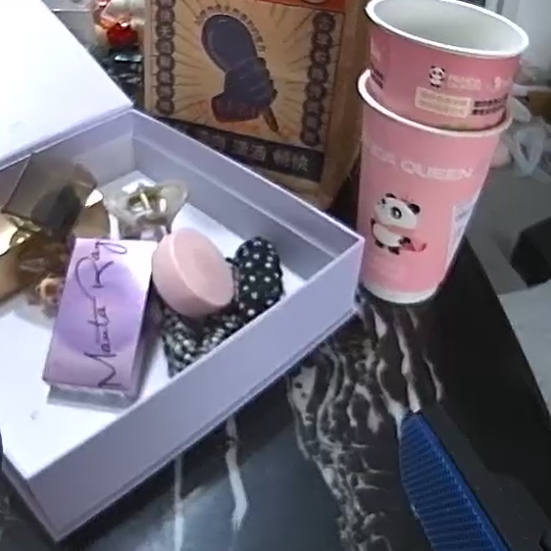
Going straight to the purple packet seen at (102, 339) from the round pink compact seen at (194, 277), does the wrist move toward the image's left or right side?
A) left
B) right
A)
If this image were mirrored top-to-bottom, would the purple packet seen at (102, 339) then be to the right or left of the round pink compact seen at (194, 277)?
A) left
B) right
A)
